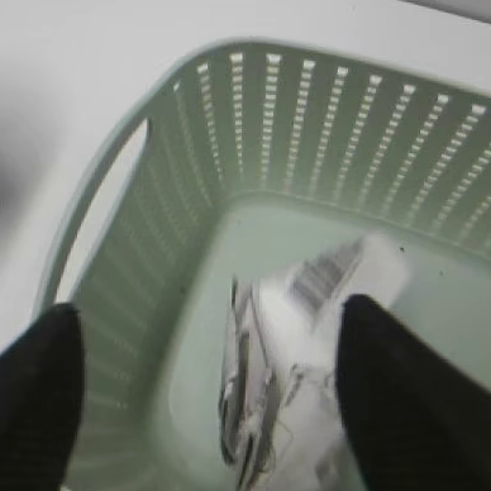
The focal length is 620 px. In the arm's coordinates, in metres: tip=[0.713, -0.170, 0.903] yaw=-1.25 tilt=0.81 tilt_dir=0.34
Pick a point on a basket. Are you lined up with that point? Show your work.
Basket: at (284, 152)
Going straight down, the gripper lands at: (213, 401)
Error right in the picture ≈ 0.028 m
Error up in the picture ≈ 0.089 m
Picture right, in the arm's axes = (cos(yaw), sin(yaw)) = (cos(-1.25), sin(-1.25)) = (0.315, -0.949)
Picture up, in the arm's axes = (-sin(yaw), cos(yaw)) = (0.949, 0.315)
Move = error right × picture right + error up × picture up = 0.028 × (0.315, -0.949) + 0.089 × (0.949, 0.315) = (0.093, 0.001) m
Target = tip + move = (0.713, -0.170) + (0.093, 0.001) = (0.806, -0.169) m
Length of the move = √(0.093² + 0.001²) = 0.093 m
Lined up (within 0.02 m)? 0.093 ≥ 0.02, so no
